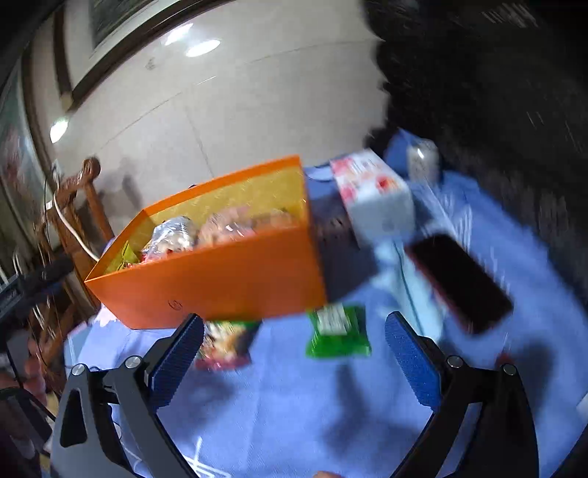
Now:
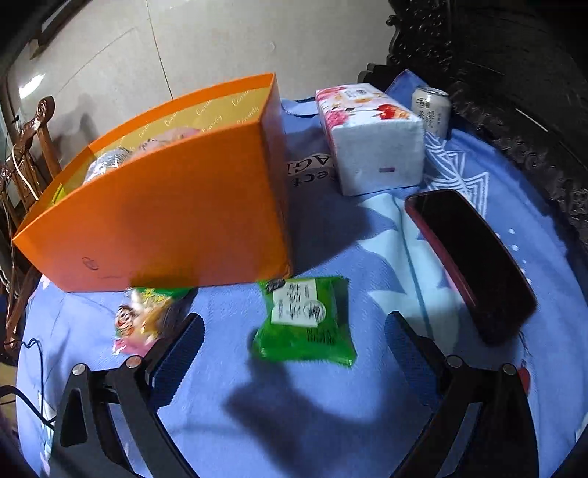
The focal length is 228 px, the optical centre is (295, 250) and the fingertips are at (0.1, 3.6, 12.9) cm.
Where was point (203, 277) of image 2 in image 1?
[265, 311]
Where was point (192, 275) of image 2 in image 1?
[256, 311]
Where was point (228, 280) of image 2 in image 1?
[283, 312]
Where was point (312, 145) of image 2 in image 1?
[332, 209]
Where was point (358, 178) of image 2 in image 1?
[368, 233]
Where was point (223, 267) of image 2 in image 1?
[282, 303]
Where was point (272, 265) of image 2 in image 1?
[315, 301]
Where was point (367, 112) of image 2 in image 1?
[370, 187]
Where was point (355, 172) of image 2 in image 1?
[366, 230]
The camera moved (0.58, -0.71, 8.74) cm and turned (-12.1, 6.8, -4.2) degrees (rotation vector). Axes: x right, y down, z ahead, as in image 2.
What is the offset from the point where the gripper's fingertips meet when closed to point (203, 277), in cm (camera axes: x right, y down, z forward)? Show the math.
Match in image 1: (265, 311)
Lens distortion: too large to triangulate
Depth ≈ 15.6 cm
Right of the camera ≈ -6.7 cm
Down from the camera ≈ 2.0 cm
Offset = (right, down, depth) − fingertips = (-6.7, 2.0, 15.6) − (0.1, 3.6, 12.9) = (-6.8, -1.6, 2.7) cm
Between the fingers? no
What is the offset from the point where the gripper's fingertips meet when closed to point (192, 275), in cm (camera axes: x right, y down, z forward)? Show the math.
Match in image 1: (256, 311)
Lens distortion: too large to triangulate
Depth ≈ 15.3 cm
Right of the camera ≈ -7.5 cm
Down from the camera ≈ 1.8 cm
Offset = (right, down, depth) − fingertips = (-7.5, 1.8, 15.3) − (0.1, 3.6, 12.9) = (-7.6, -1.8, 2.4) cm
Between the fingers? no
